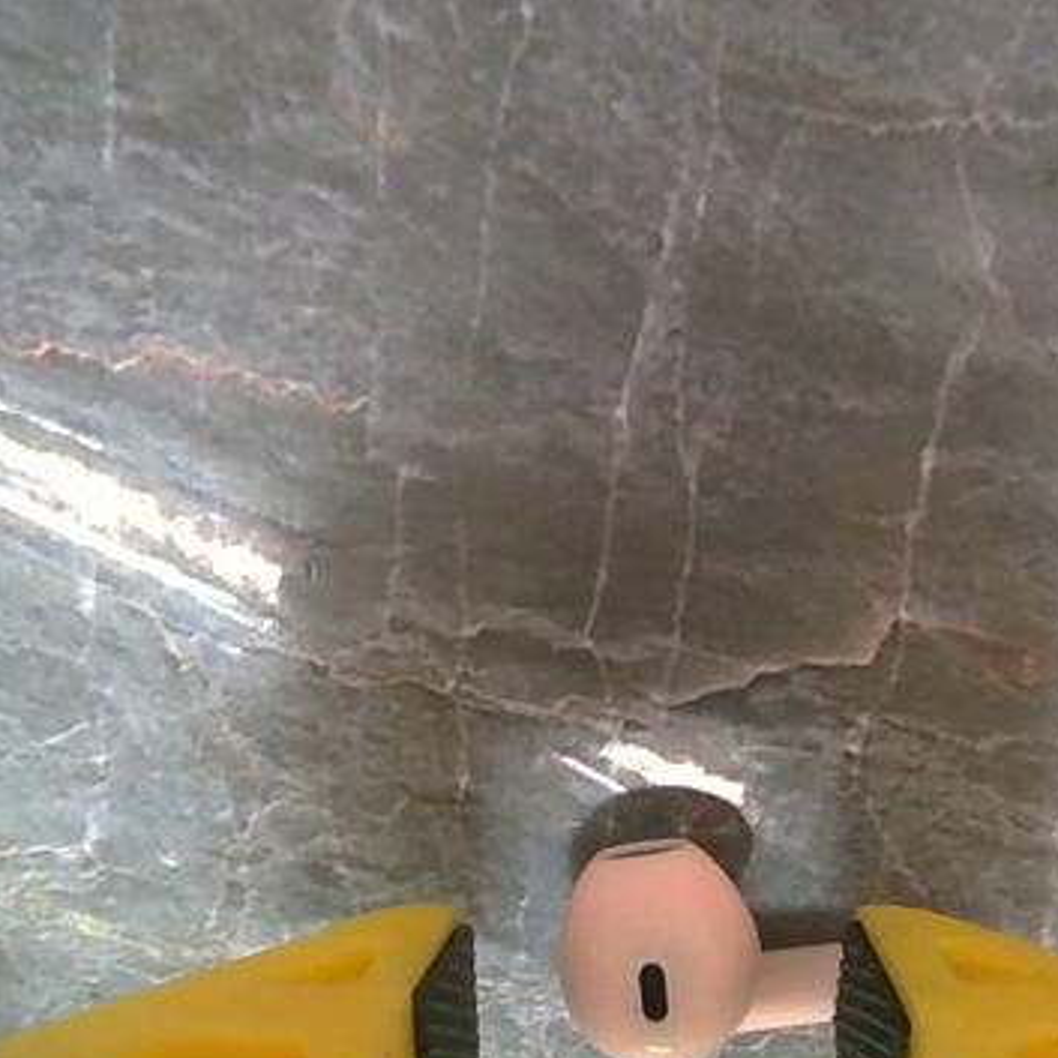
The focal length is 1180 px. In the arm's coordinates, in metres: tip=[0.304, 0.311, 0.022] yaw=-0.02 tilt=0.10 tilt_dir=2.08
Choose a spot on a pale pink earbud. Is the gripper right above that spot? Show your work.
Pale pink earbud: at (666, 975)
Spot straight below the gripper: (661, 955)
Error right in the image ≈ 0.001 m
Error up in the image ≈ 0.002 m
Image right, in the arm's axes = (cos(yaw), sin(yaw)) = (cos(-0.02), sin(-0.02)) = (1.000, -0.020)
Image up, in the arm's axes = (-sin(yaw), cos(yaw)) = (0.020, 1.000)
Move = error right × image right + error up × image up = 0.001 × (1.000, -0.020) + 0.002 × (0.020, 1.000) = (0.001, 0.002) m
Goal = tip + move = (0.304, 0.311) + (0.001, 0.002) = (0.305, 0.313) m
Distance to move = √(0.001² + 0.002²) = 0.002 m
Lined up (within 0.02 m)? 0.002 < 0.02, so yes
